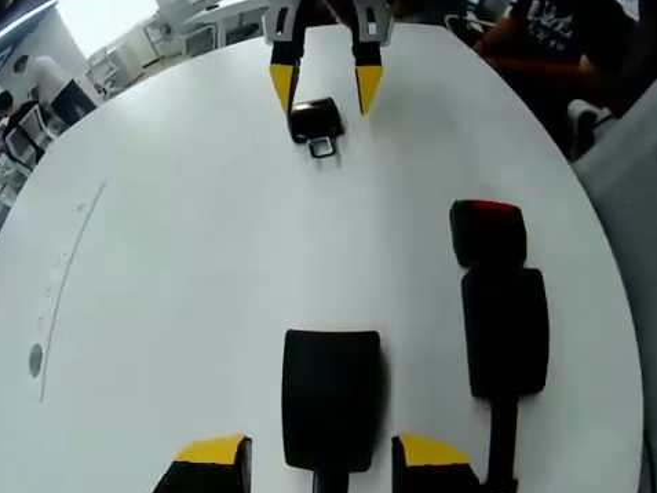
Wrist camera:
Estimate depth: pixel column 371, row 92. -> 8.6 inches.
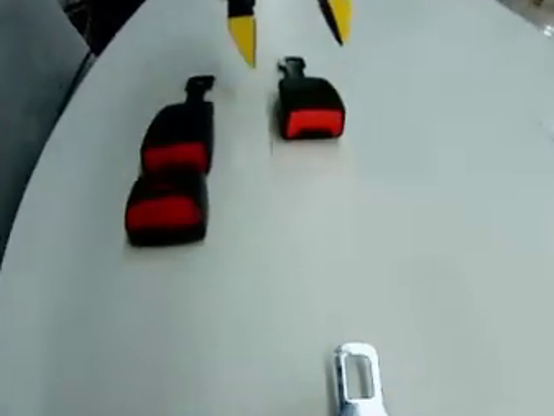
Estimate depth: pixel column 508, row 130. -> 12.9 inches.
